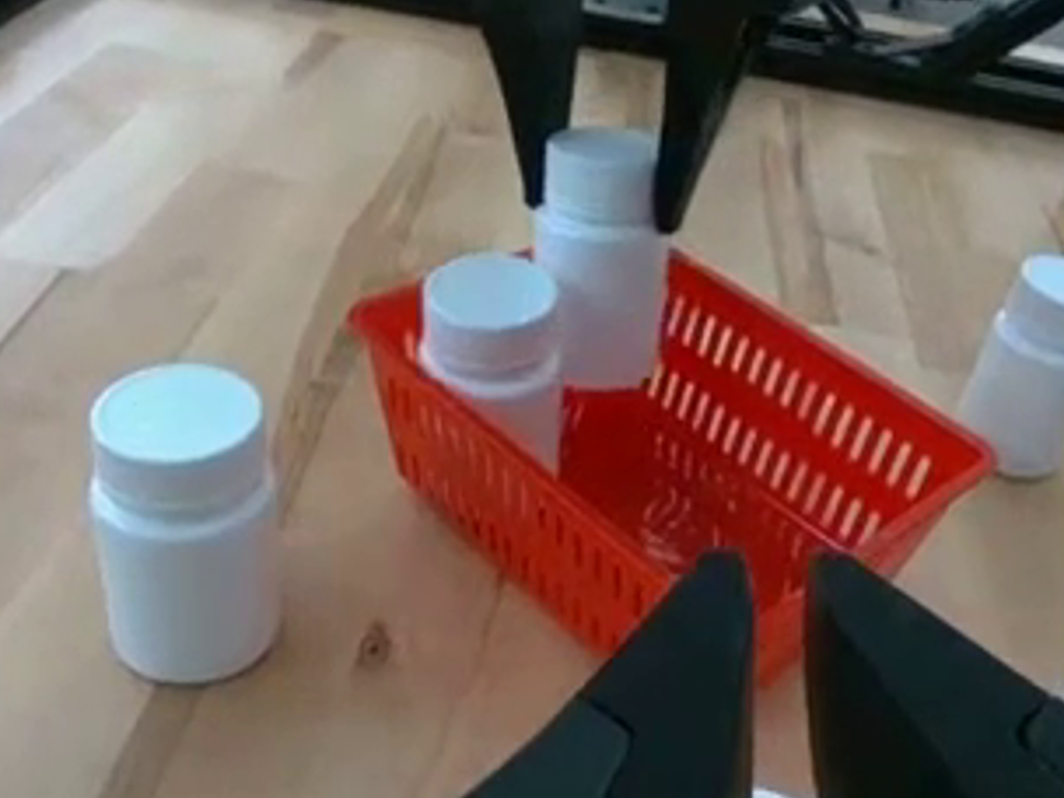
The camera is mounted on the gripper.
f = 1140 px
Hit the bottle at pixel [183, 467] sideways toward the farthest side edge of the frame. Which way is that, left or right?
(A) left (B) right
B
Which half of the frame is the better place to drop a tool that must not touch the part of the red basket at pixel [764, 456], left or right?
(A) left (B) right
A
